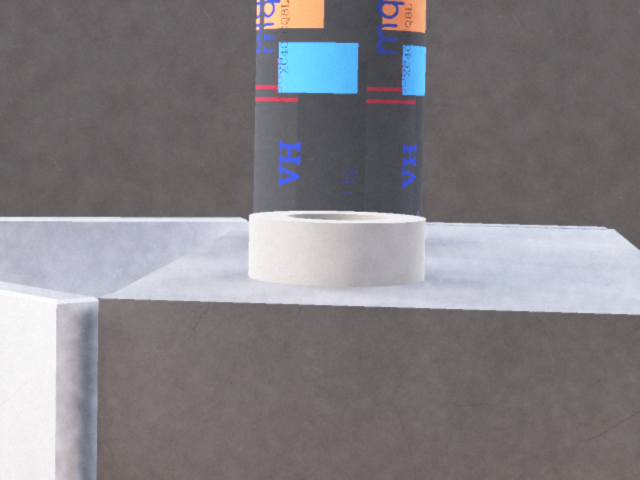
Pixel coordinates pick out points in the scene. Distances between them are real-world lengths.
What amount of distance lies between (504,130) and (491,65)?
14.2cm

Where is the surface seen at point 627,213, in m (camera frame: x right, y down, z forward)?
(0.659, -0.057, 3.612)

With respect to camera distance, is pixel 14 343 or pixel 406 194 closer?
pixel 14 343

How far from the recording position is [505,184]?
3636mm

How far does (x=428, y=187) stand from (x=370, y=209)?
3016mm

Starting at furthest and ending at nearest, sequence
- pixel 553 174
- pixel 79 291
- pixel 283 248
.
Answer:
pixel 553 174 → pixel 79 291 → pixel 283 248

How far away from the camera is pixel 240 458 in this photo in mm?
456

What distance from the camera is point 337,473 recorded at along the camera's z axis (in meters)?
0.454

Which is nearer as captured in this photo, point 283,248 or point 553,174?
point 283,248

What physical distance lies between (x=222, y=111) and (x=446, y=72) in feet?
1.628

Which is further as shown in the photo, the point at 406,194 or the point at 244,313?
the point at 406,194

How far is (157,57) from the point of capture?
12.136ft

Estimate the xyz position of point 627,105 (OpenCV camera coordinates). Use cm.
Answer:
(65.6, -28.7, 359.4)

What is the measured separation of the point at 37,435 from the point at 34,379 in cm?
1.5

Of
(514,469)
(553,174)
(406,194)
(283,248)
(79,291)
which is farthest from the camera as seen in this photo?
(553,174)

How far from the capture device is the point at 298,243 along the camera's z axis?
1.652 feet

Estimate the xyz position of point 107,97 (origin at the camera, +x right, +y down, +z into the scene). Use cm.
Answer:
(-46.9, -31.4, 371.8)

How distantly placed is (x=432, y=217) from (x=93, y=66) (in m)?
0.817

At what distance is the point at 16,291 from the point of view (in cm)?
47.2

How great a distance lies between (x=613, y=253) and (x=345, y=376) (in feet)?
0.709

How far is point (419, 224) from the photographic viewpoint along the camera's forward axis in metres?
0.517

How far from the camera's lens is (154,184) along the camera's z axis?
372.2 cm

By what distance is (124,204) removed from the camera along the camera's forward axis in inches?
146.95
